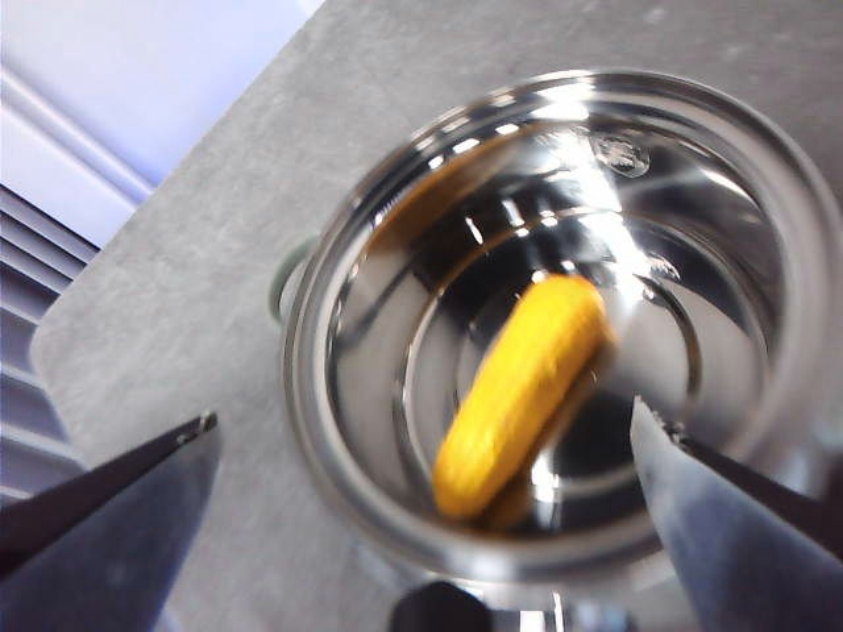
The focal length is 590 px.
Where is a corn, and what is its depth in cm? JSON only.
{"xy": [520, 393], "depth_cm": 27.8}
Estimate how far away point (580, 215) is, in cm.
32.4
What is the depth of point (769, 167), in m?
0.222
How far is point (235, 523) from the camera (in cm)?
42.6
